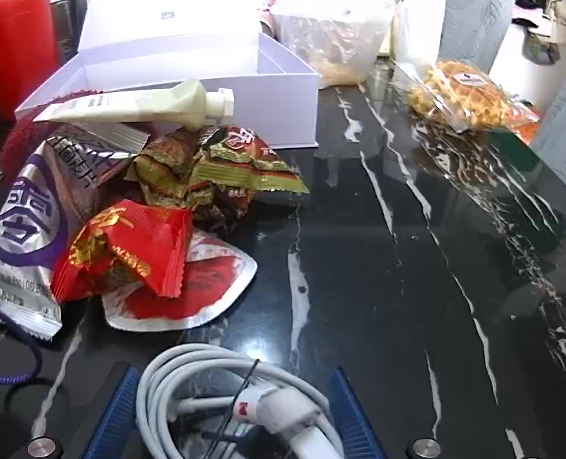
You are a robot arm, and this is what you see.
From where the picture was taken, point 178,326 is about 0.151 m away.
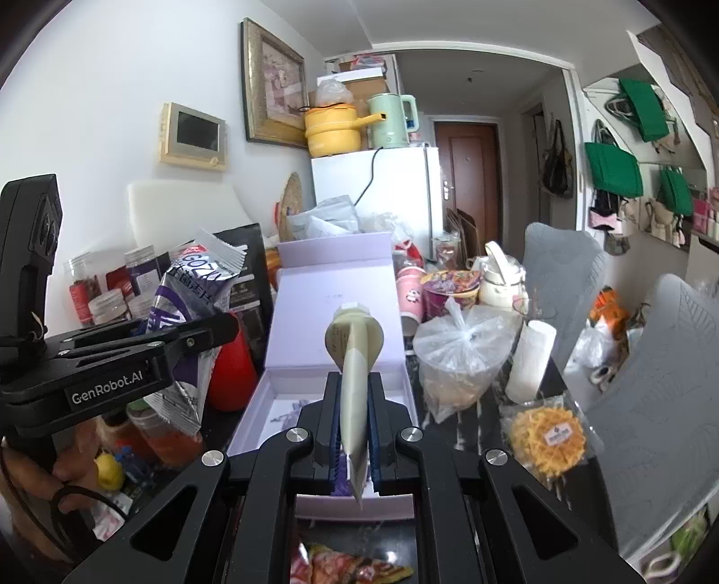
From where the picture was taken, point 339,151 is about 0.961 m away.
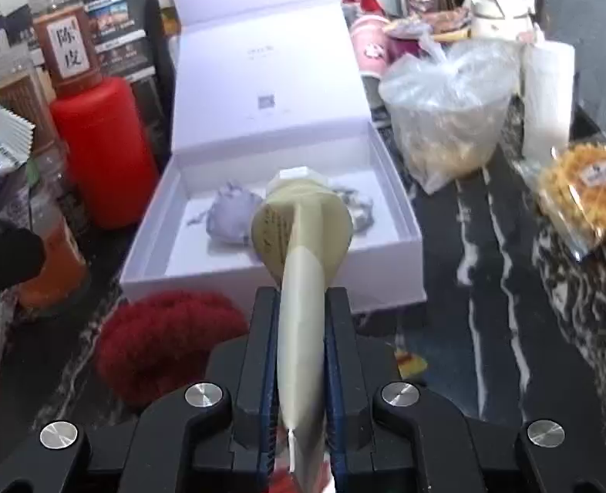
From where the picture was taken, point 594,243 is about 0.314 m away.
